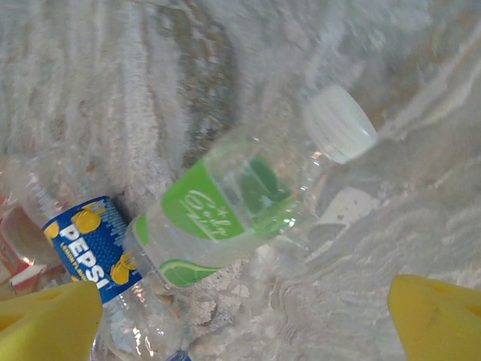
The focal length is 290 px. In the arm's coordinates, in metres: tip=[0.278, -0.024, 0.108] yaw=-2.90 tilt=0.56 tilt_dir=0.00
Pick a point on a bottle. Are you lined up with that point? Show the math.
Bottle: pixel (251, 191)
Going straight down, the gripper lands at: (329, 196)
Error right in the picture ≈ -0.022 m
Error up in the picture ≈ 0.016 m
Picture right, in the arm's axes = (cos(yaw), sin(yaw)) = (cos(-2.90), sin(-2.90)) = (-0.971, -0.239)
Picture up, in the arm's axes = (-sin(yaw), cos(yaw)) = (0.239, -0.971)
Move = error right × picture right + error up × picture up = -0.022 × (-0.971, -0.239) + 0.016 × (0.239, -0.971) = (0.025, -0.010) m
Target = tip + move = (0.278, -0.024) + (0.025, -0.010) = (0.303, -0.034) m
Length of the move = √(0.025² + (-0.010)²) = 0.027 m
Lined up (within 0.02 m)? 0.027 ≥ 0.02, so no
